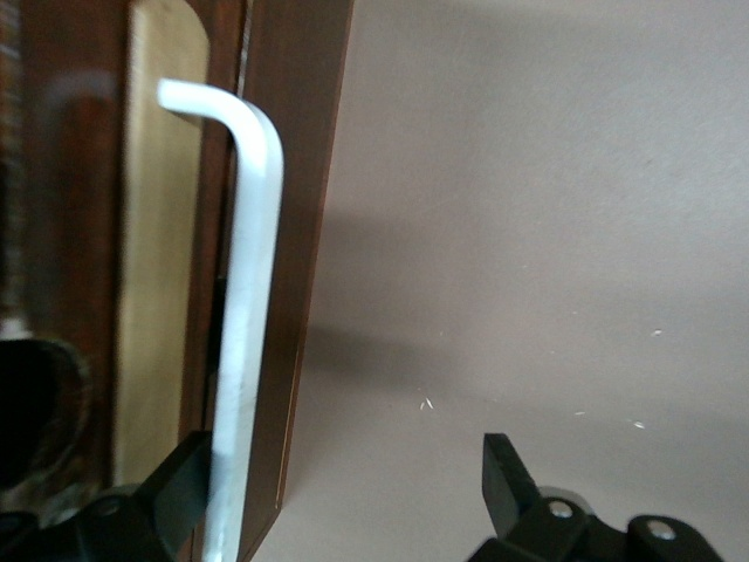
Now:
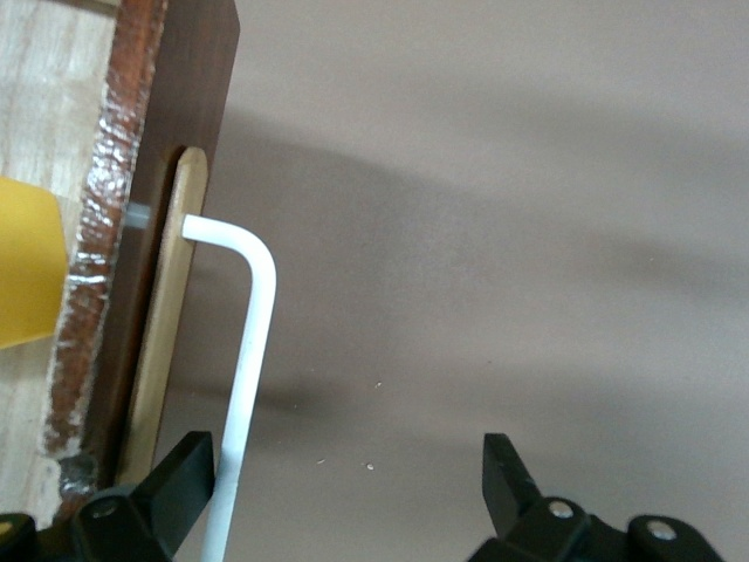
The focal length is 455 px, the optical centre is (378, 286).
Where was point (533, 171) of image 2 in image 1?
out of view
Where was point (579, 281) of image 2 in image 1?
out of view
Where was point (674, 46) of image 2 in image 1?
out of view
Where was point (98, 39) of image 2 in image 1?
out of view
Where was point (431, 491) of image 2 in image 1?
[717, 460]
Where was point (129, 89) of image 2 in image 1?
out of view
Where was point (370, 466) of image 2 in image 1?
[639, 424]
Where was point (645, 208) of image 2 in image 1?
out of view
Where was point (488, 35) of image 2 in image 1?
out of view
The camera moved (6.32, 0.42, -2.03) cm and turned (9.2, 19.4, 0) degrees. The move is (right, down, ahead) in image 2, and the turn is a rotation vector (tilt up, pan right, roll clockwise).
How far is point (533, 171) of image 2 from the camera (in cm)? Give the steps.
In image 1: out of view, so can't triangulate
Depth by eye ~ 30.5 cm
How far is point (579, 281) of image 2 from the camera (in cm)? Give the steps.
In image 1: out of view, so can't triangulate
Depth by eye ~ 31.1 cm
